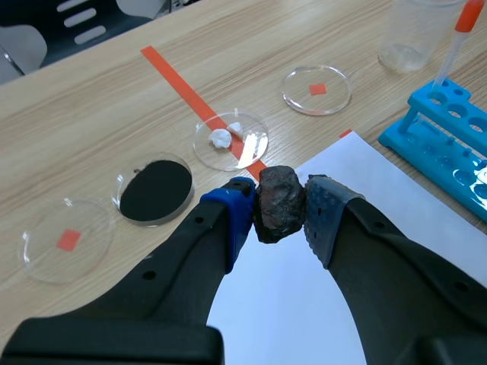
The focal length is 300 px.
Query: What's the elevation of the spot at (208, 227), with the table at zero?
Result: 19.3 cm
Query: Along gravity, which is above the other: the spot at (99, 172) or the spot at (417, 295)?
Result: The spot at (417, 295)
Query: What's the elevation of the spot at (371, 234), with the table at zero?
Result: 19.5 cm
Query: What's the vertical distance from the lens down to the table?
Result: 28.2 cm
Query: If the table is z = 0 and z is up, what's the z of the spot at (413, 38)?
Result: 4.5 cm
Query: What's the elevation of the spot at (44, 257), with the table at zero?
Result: 0.0 cm
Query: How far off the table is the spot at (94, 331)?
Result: 22.8 cm
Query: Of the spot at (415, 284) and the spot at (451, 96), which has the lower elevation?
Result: The spot at (451, 96)
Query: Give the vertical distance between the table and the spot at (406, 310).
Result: 19.6 cm
